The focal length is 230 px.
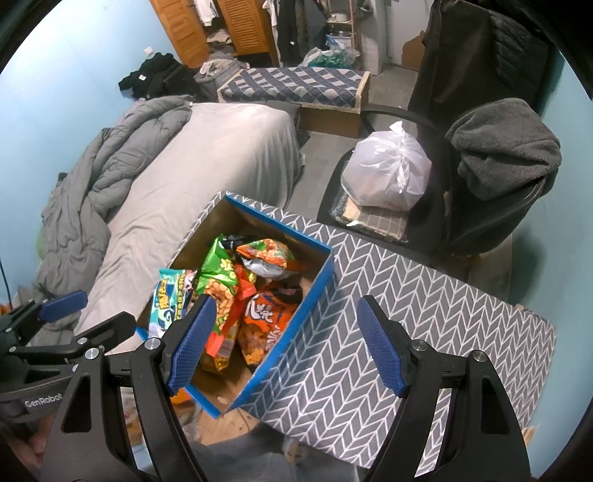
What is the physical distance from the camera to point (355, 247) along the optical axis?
1.378 ft

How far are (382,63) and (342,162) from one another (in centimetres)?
209.9

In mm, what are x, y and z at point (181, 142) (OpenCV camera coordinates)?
(-610, -558, 1133)

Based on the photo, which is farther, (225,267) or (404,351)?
(225,267)

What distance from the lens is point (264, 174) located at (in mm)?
1083

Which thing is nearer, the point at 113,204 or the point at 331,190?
the point at 331,190

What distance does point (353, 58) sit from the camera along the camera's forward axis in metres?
1.356

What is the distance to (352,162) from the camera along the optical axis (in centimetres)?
62.0

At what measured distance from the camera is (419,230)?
618 mm

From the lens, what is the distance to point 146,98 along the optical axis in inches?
52.53

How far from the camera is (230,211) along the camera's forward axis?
16.79 inches

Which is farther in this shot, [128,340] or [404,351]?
[128,340]

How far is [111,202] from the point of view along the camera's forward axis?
98.7cm

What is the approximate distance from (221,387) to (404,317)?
0.350 metres

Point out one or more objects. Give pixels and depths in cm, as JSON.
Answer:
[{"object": "black office chair", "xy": [478, 208], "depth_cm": 37.3}, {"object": "knotted white plastic bag", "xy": [386, 171], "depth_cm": 55.7}]

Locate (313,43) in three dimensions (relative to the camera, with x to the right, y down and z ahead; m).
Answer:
(0.222, -1.638, 1.387)

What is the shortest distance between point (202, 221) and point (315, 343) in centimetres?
28.7

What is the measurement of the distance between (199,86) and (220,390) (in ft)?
7.025
